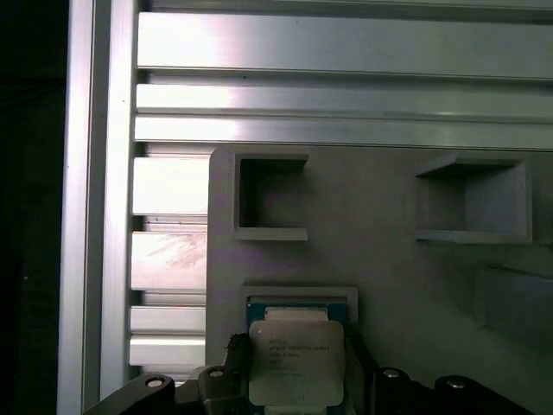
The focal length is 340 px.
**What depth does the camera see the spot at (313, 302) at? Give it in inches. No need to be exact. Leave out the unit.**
6

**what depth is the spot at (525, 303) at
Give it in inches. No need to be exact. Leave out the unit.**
6

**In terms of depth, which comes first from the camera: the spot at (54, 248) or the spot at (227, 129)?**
spot at (227, 129)

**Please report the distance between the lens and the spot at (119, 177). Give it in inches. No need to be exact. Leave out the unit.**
7

